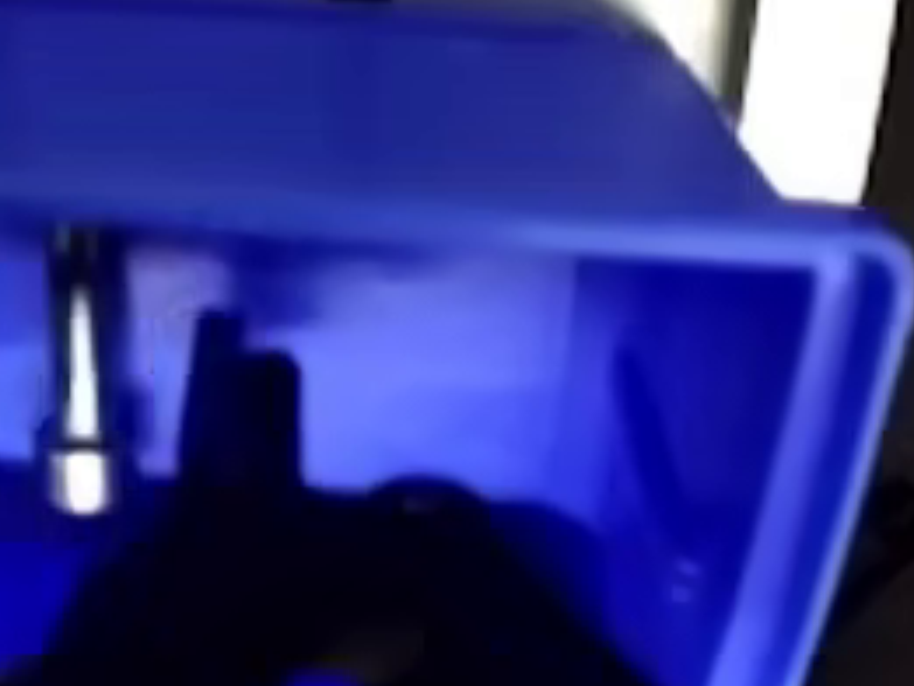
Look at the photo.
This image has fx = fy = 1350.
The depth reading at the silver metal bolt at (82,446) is 19 centimeters.
